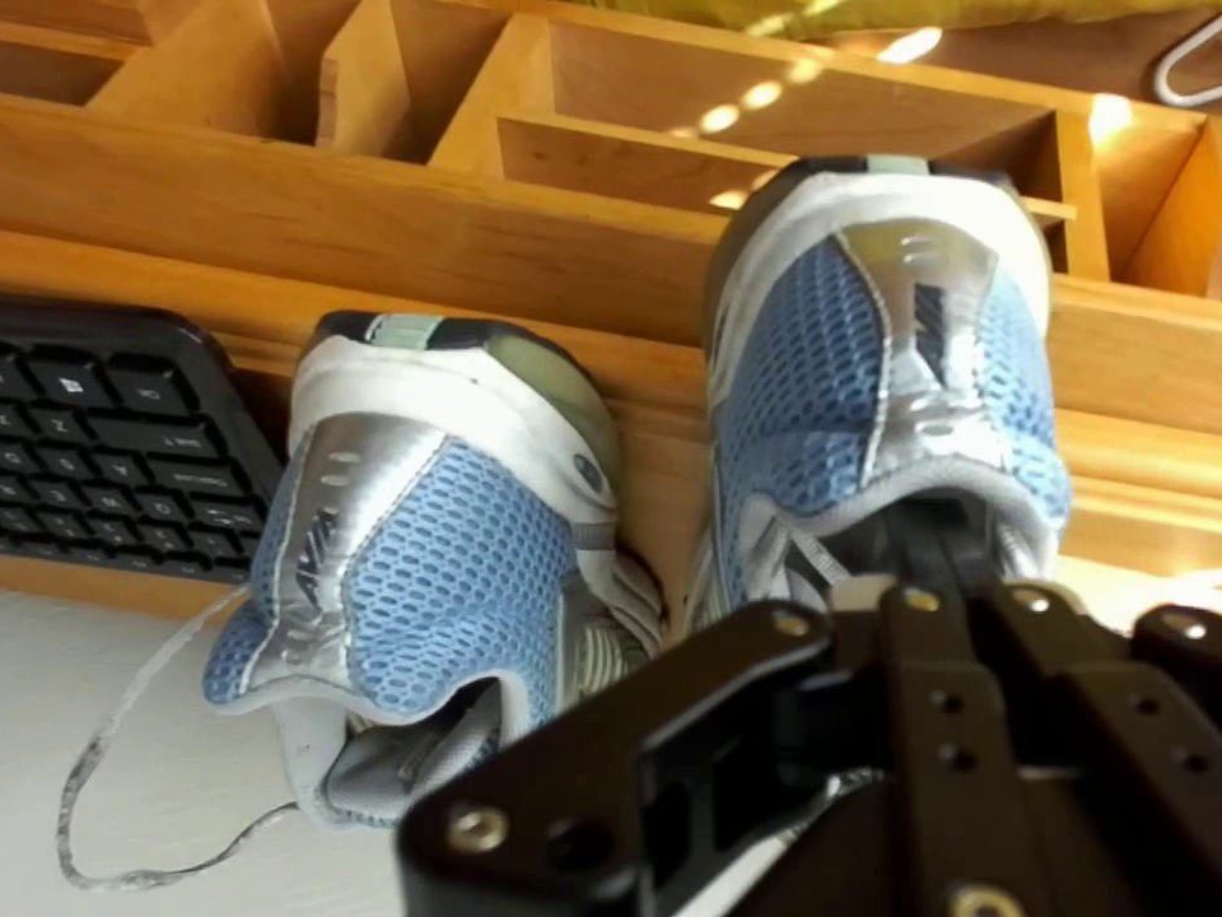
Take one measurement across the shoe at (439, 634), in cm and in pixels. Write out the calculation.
True size ~ 14.0 cm
Endpoints: (381, 825), (531, 334)
Size in the image = sqrt((531 - 381)**2 + (825 - 334)**2) = 513 px
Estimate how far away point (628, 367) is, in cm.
28.2
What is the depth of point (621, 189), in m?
0.426
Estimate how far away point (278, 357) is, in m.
0.283
